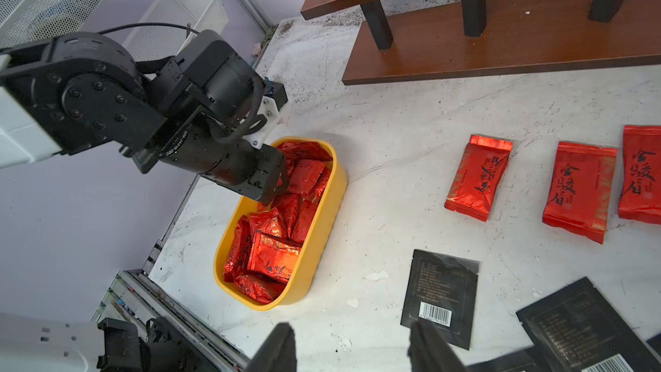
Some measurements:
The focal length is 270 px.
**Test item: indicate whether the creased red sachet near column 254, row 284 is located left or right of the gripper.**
left

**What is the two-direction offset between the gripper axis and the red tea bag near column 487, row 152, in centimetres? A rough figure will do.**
right 18 centimetres, down 4 centimetres

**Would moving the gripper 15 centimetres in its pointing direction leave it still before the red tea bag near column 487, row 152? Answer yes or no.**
yes

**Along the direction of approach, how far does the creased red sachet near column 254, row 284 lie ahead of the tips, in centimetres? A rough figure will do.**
22 centimetres

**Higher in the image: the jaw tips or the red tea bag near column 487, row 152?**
the red tea bag near column 487, row 152

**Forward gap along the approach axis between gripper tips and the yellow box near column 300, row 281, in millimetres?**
209 millimetres

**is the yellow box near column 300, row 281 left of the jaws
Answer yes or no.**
yes

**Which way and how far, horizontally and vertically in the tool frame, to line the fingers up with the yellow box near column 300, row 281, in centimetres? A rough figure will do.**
left 7 centimetres, down 19 centimetres

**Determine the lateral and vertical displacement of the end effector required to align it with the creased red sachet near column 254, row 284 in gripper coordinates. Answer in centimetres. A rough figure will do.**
left 14 centimetres, down 21 centimetres

